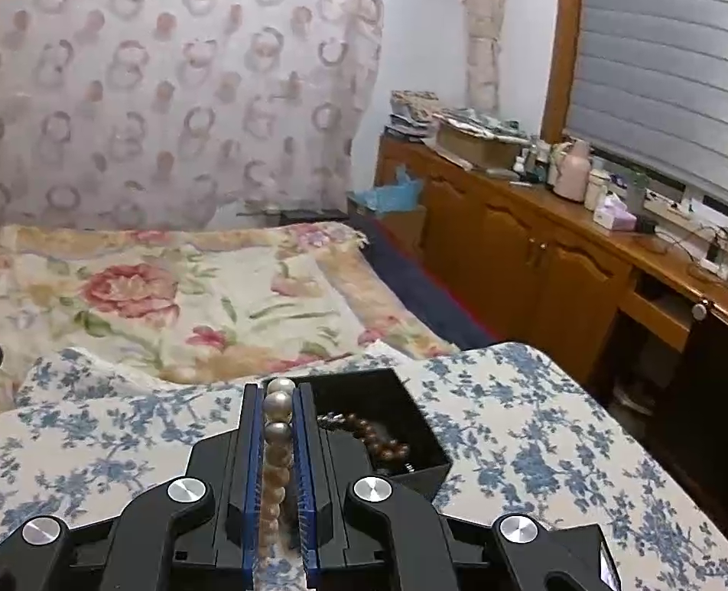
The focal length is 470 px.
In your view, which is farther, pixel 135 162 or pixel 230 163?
pixel 230 163

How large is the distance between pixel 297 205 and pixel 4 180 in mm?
1435

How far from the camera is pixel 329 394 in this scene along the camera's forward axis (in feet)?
1.42

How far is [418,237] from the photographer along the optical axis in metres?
2.17

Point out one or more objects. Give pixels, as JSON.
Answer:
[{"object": "dark bead bracelet", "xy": [372, 438]}]

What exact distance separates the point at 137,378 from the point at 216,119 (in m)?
1.53

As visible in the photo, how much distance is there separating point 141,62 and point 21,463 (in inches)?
74.47

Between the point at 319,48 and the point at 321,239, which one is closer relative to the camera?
the point at 321,239

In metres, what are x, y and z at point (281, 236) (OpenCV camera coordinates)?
(-0.274, -0.196, 1.539)

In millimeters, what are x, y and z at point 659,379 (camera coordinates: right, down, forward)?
(1160, 323, 1542)

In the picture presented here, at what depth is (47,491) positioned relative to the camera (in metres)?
0.29

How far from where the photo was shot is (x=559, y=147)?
1.77m

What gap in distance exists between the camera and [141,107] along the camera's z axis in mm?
1759

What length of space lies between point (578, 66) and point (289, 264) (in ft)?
5.31

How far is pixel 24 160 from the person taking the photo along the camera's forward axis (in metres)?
1.58

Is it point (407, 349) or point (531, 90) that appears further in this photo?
point (531, 90)

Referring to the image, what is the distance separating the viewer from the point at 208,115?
75.84 inches

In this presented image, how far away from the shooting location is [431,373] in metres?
0.55
